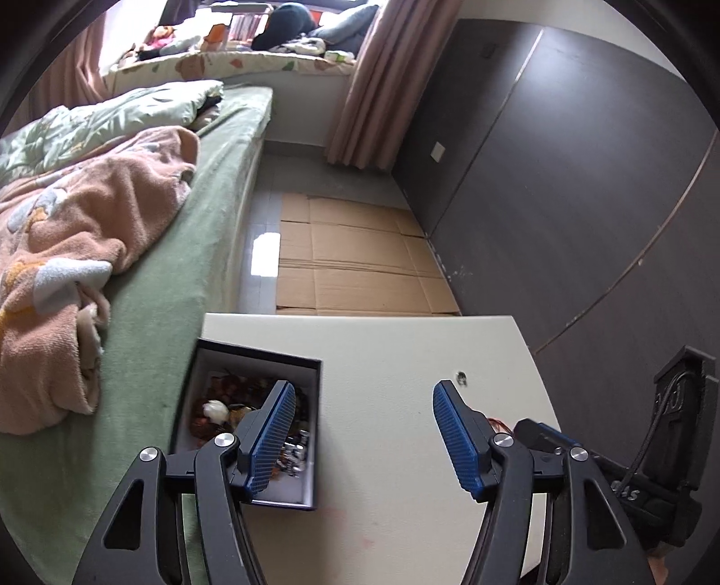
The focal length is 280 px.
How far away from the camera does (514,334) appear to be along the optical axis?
0.38m

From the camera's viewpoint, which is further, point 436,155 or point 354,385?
point 436,155

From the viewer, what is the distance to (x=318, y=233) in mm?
1072

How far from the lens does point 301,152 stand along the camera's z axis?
1415mm

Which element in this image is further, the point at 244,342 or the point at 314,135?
the point at 314,135

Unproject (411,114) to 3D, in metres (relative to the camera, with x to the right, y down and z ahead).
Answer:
(0.275, -1.107, 1.237)

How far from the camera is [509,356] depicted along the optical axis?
35.2cm

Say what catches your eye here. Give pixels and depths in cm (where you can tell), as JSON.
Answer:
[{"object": "black jewelry box", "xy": [216, 386], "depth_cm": 19.4}, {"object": "ring", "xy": [461, 378]}, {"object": "bed", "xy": [180, 278], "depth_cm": 27.5}]

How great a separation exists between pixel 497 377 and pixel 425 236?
41.66 inches

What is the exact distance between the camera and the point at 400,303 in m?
0.97

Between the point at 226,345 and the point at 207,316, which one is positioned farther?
the point at 207,316

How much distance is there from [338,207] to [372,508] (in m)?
1.23

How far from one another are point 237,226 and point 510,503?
70.1cm

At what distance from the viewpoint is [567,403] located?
1.855 feet

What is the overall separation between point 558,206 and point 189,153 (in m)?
0.91

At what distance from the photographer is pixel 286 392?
0.10 m

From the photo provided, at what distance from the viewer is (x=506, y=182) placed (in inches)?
30.50

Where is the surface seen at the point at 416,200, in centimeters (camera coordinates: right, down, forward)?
(28.2, -58.6, 134.9)
